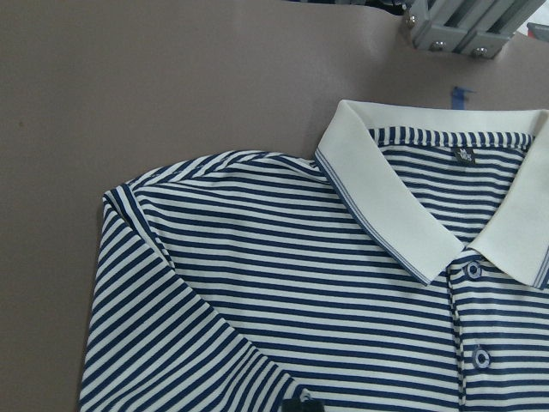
Q1. depth of the collar near (412, 215)
A1. 24.5 cm

Q2. So how far away from us is point (123, 147) in this picture?
A2. 23.5 cm

Q3. Please compute the straight-line distance between point (180, 180) and point (319, 69).
A3. 12.4 cm

Q4. If you measured straight from the collar near (412, 215) to point (480, 45) with a ruler, what would you get?
A4. 14.2 cm

